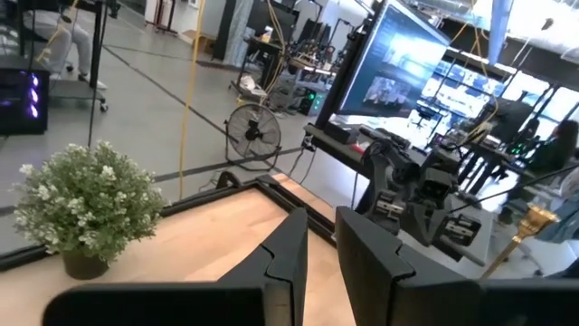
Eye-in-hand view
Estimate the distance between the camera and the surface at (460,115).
Roughly 4.45 m.
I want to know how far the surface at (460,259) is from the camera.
Its depth is about 0.96 m.
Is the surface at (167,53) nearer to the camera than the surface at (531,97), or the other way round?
The nearer one is the surface at (531,97).
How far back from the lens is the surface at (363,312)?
It's 0.08 m away.
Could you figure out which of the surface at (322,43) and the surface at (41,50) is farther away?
Looks like the surface at (322,43).
